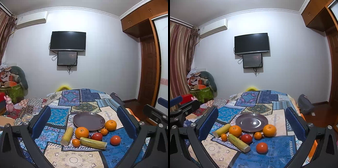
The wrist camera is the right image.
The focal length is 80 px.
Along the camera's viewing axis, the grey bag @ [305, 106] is 137 centimeters out.
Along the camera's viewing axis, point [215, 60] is 173 centimeters out.
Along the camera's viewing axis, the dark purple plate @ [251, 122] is 45 centimeters out.
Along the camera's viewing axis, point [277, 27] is 143 centimeters out.
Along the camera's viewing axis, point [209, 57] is 174 centimeters out.
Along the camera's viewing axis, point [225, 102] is 112 centimeters out.
